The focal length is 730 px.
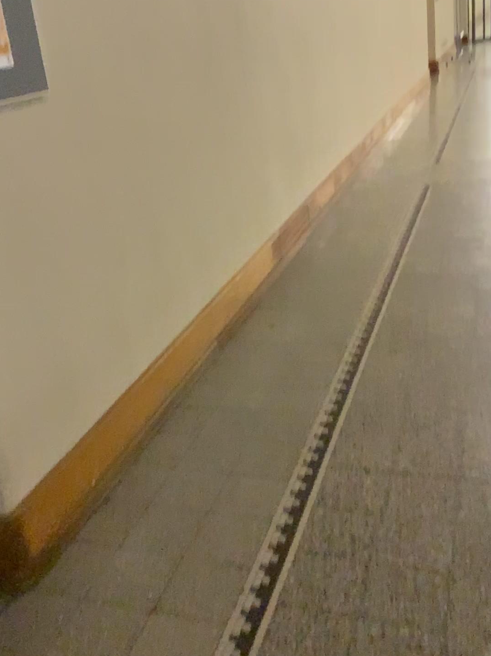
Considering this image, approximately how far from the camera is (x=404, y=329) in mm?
3371

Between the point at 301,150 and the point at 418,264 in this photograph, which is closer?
the point at 418,264

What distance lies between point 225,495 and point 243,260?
1.66 m

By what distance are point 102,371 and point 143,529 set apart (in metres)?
0.53

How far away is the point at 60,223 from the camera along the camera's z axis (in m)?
2.13

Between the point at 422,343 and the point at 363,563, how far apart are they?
4.68 feet

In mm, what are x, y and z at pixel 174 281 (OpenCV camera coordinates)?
(-290, -188, 2951)

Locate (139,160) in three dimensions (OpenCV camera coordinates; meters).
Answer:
(-0.38, -0.61, 2.61)

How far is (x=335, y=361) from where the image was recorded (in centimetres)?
314

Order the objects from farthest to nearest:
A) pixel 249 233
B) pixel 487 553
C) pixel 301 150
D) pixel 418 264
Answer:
1. pixel 301 150
2. pixel 418 264
3. pixel 249 233
4. pixel 487 553

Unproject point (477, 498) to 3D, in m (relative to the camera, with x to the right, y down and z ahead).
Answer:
(0.67, 0.50, 2.19)

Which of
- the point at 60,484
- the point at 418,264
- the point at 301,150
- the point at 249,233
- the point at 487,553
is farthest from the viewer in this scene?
the point at 301,150

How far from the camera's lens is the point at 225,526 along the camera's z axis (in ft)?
7.15

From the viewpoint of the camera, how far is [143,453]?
2.60 m

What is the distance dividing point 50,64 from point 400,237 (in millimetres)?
3077

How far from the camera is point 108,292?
2.41 m

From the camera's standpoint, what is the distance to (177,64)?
9.55 feet

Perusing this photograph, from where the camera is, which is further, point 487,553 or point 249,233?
point 249,233

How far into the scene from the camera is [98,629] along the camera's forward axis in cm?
184

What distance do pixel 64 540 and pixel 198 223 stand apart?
5.00 ft

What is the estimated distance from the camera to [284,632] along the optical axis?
1782 millimetres

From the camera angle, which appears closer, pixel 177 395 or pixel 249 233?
pixel 177 395

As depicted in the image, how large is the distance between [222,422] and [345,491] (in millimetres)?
638
